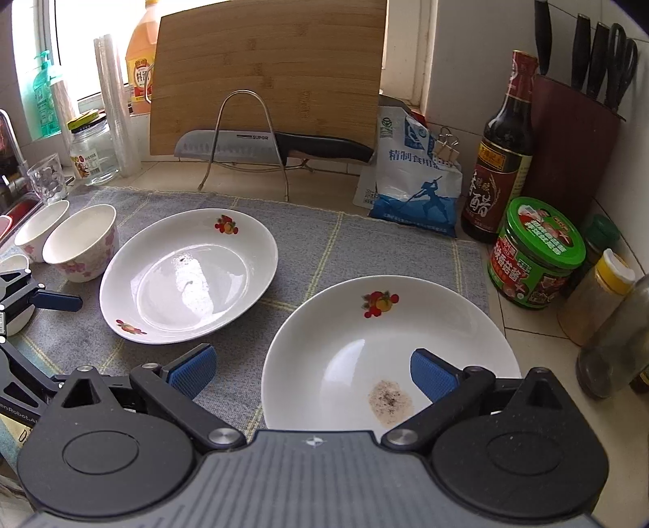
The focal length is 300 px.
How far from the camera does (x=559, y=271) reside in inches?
8.74

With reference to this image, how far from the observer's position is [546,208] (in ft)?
0.859

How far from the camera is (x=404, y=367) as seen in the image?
8.27 inches

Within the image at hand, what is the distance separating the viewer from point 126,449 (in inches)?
1.76

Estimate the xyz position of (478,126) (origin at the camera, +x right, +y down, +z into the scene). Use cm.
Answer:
(23.5, -21.5, 34.5)

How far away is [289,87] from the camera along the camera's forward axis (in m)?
0.341

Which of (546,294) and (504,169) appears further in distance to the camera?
(504,169)

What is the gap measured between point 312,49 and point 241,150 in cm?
17.2

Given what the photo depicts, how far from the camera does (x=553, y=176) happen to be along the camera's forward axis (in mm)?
256

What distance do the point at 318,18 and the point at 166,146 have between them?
11.75 inches

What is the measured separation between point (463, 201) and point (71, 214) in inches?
25.14

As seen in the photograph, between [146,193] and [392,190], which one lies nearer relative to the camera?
[392,190]

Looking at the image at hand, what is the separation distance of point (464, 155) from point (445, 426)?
0.432 m

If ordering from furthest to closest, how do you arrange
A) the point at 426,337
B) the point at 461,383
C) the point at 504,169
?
the point at 504,169 → the point at 426,337 → the point at 461,383

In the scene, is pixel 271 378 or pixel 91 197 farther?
pixel 91 197

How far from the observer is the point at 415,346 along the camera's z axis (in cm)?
22.1

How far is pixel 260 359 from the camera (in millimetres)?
234

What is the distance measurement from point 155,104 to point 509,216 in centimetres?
51.2

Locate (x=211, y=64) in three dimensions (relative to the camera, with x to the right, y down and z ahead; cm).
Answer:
(-14.6, -30.7, 33.8)

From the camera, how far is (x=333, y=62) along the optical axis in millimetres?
317

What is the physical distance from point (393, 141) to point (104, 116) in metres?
0.536

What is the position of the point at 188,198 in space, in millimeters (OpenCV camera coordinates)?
(-181, -116, 405)

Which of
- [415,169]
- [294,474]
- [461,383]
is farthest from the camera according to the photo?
[415,169]
